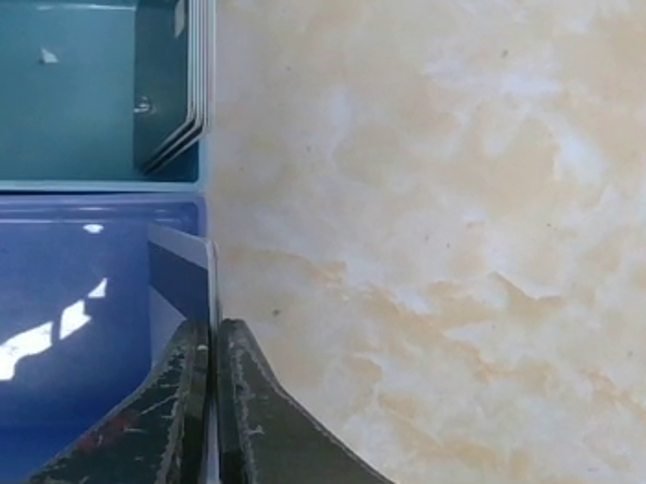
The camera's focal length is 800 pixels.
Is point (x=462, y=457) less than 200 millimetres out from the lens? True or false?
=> False
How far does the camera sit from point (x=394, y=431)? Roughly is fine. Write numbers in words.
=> Two hundred seventy-nine millimetres
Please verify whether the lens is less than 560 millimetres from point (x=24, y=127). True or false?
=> True
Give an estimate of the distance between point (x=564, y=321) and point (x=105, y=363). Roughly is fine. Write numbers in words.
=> One hundred sixty-one millimetres
